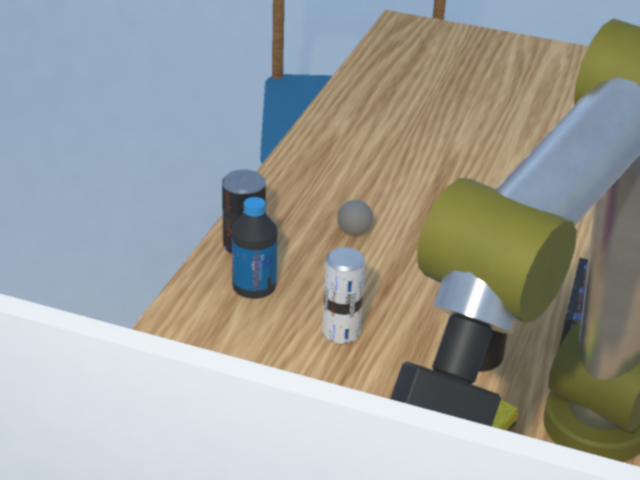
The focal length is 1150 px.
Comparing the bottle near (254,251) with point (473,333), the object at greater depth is the bottle near (254,251).
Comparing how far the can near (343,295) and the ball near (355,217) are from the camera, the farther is the ball.
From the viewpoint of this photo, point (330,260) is 1.54 m away.
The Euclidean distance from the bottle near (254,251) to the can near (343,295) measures 0.16 m.
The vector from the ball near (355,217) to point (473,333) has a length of 0.76 m.
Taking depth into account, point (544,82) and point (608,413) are 1.04 m apart.
